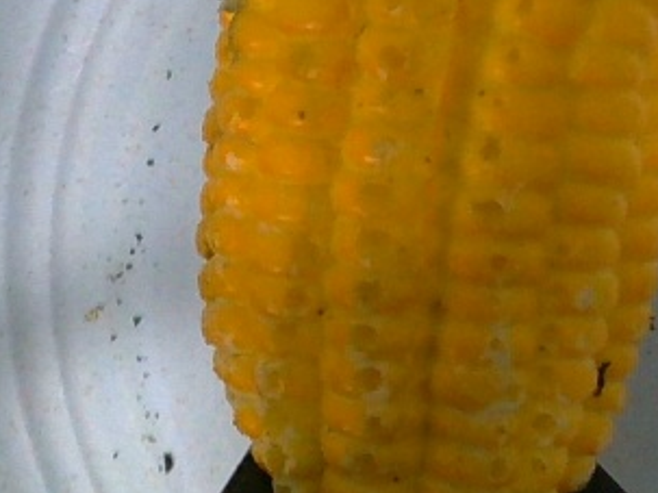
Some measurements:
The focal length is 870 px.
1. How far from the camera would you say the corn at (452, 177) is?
70 millimeters
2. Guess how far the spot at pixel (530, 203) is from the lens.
70 millimeters
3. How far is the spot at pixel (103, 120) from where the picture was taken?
132 millimeters
